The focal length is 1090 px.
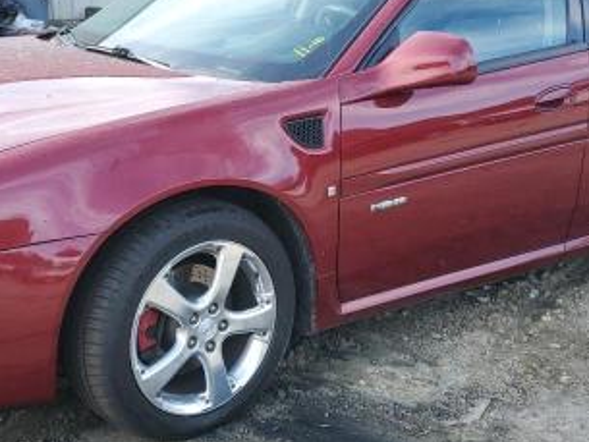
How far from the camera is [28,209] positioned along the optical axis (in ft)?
9.26

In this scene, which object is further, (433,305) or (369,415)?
(433,305)

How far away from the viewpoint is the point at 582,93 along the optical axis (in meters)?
4.10

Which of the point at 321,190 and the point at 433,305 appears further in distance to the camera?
the point at 433,305

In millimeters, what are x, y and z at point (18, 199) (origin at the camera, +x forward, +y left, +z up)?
(2813, 712, 55)

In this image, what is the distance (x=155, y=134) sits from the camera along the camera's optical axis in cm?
307

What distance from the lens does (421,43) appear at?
3502 millimetres

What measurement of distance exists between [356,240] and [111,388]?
954 millimetres

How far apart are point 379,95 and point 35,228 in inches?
48.3

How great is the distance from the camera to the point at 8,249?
2.80m

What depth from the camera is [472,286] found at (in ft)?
13.2

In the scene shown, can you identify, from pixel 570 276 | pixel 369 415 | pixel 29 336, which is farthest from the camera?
pixel 570 276

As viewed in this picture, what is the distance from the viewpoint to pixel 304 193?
11.0 ft

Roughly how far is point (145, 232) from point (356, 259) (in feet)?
2.63

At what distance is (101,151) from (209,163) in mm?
330

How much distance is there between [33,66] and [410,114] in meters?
1.28

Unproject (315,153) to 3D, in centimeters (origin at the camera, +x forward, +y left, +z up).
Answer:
(337, -6, 21)

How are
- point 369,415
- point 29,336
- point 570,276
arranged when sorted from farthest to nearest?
point 570,276 > point 369,415 > point 29,336

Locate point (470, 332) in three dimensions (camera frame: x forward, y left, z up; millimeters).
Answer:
(4240, -680, -434)

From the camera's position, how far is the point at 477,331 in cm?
426

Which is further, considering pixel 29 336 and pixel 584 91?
pixel 584 91

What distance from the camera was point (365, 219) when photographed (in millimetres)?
3525

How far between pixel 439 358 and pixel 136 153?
1540 millimetres
